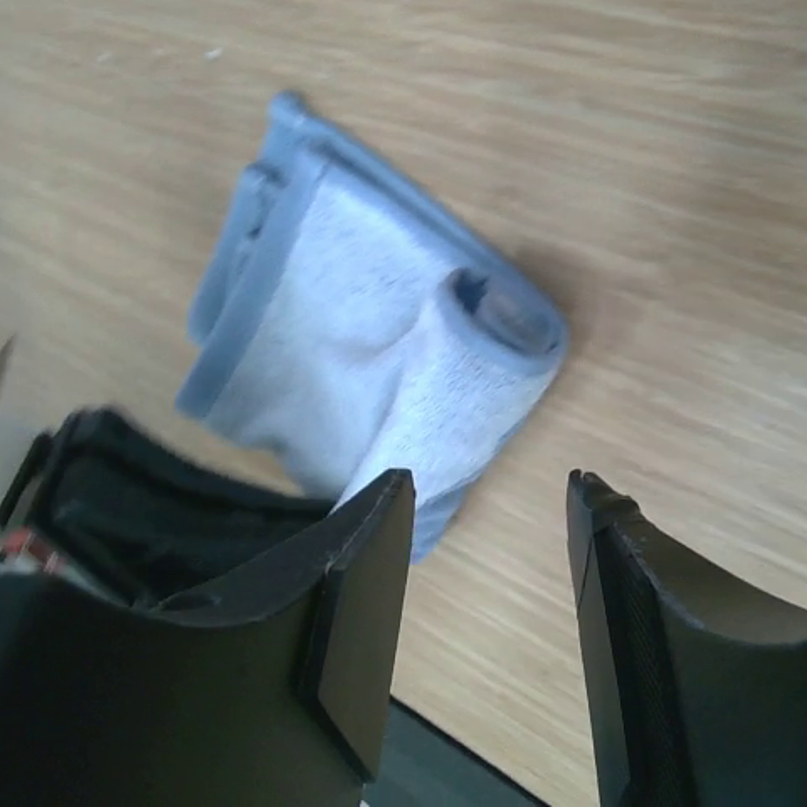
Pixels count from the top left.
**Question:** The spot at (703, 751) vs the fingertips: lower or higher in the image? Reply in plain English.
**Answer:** The spot at (703, 751) is lower in the image.

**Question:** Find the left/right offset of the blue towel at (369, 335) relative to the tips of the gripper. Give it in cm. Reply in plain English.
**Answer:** Roughly 5.2 centimeters left.

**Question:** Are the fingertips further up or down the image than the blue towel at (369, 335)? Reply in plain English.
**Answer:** In the image, the fingertips appear further down.

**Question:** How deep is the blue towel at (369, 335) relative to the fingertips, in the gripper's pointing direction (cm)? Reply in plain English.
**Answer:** Around 11.5 centimeters to go.

